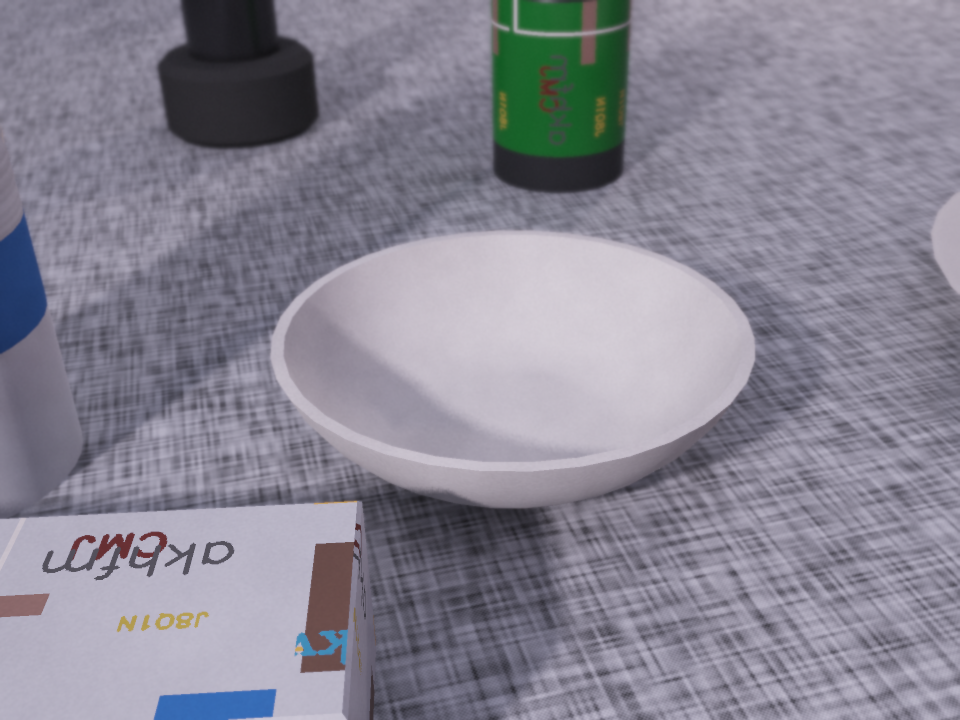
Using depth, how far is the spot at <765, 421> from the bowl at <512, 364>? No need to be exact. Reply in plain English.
About 7 centimetres, straight-line.
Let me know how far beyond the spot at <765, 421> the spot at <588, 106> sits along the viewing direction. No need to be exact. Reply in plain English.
That's about 12 centimetres.
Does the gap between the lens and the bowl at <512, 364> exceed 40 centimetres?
no
